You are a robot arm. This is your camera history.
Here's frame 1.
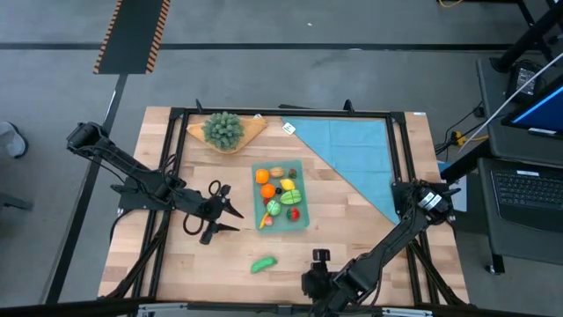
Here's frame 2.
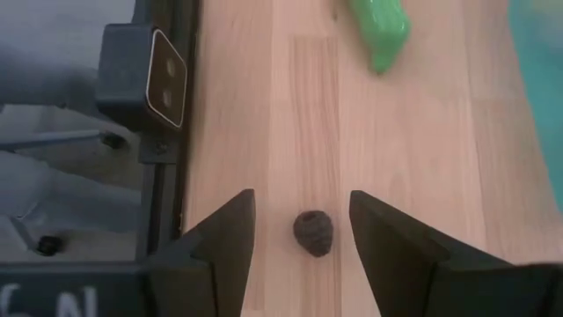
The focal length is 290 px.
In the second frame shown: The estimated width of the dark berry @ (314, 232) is 2.2 cm.
